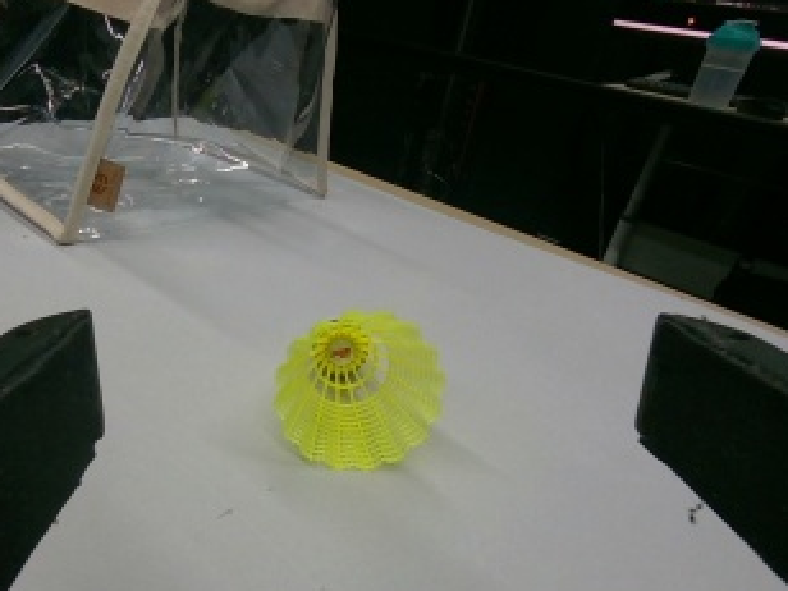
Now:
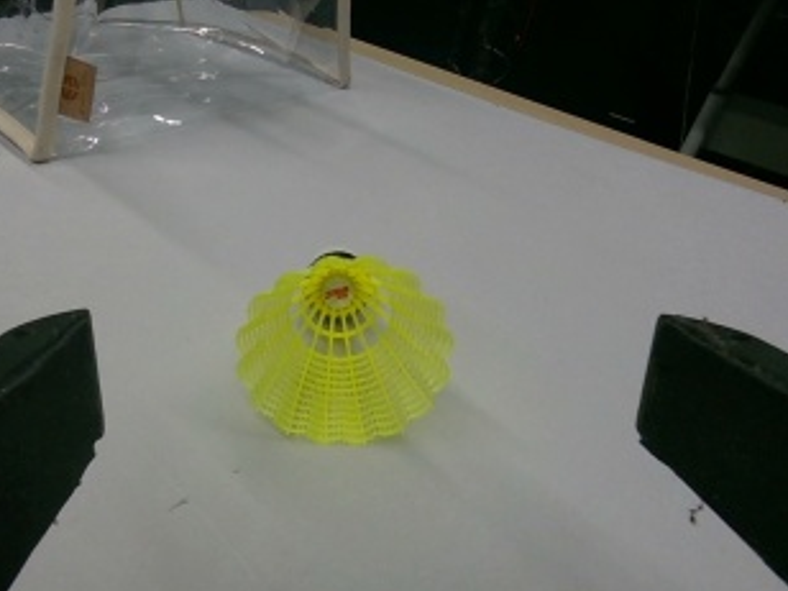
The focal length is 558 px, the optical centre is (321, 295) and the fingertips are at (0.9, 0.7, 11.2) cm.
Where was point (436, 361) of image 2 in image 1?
[430, 398]
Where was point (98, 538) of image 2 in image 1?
[160, 539]
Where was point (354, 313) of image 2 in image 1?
[354, 369]
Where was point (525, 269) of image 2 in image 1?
[489, 343]
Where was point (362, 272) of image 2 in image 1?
[360, 334]
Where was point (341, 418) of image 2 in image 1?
[351, 449]
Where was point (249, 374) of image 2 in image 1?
[282, 406]
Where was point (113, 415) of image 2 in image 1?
[160, 446]
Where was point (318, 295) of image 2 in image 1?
[325, 354]
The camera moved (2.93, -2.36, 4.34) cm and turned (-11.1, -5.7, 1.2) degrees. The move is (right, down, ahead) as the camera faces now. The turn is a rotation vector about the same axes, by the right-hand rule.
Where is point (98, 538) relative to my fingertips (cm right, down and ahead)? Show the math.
Same point in image 1: (160, 539)
Lens distortion: small
Corrected for the turn = (160, 539) rotated by (11.1, 5.7, -1.2) degrees = (230, 417)
Shift in x = 230 - 98 = 132 px
Pixels from centre = 230 - 321 = -91 px
Depth = (focal length * move right - pixels from centre * move ahead) / shift = (558 * 2.93 - (-91) * 4.34) / 132 = (1634.94 - (-394.94)) / 132 = 2029.88 / 132 = 15.4 cm
Right of the camera = (x - centre x) * depth / focal length = (98 - 321) * 15.4 / 558 = -6.2 cm
Down from the camera = (y - centre y) * depth / focal length = (538 - 295) * 15.4 / 558 = 6.7 cm
Offset = (right, down, depth) - fingertips = (-6.2, 6.7, 15.4) - (0.9, 0.7, 11.2) = (-7.1, 6.0, 4.2) cm
Between the fingers? no
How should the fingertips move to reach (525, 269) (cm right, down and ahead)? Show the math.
Same point in image 1: (489, 343)
Lens distortion: small
Corrected for the turn = (489, 343) rotated by (11.1, 5.7, -1.2) degrees = (552, 230)
Shift in y = 230 - 269 = -39 px
Pixels from centre = 230 - 295 = -65 px
Depth = (focal length * move down - pixels from centre * move ahead) / shift = (558 * (-2.36) - (-65) * 4.34) / (-39) = (-1316.88 - (-282.1)) / (-39) = -1034.78 / (-39) = 26.5 cm
Right of the camera = (x - centre x) * depth / focal length = (525 - 321) * 26.5 / 558 = 9.7 cm
Down from the camera = (y - centre y) * depth / focal length = (269 - 295) * 26.5 / 558 = -1.2 cm
Offset = (right, down, depth) - fingertips = (9.7, -1.2, 26.5) - (0.9, 0.7, 11.2) = (8.8, -1.9, 15.3) cm
Between the fingers? no
